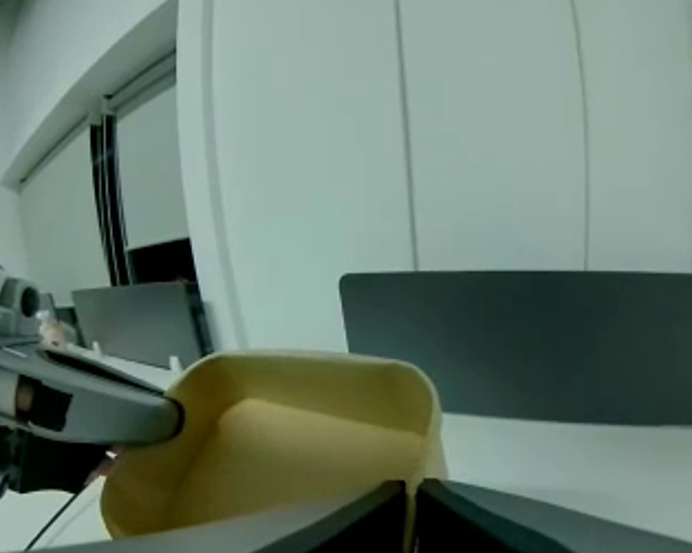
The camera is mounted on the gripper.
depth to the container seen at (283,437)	0.170 meters
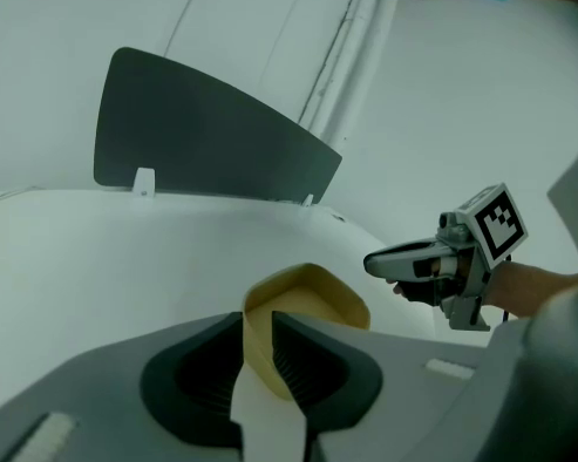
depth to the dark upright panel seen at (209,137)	0.310 meters
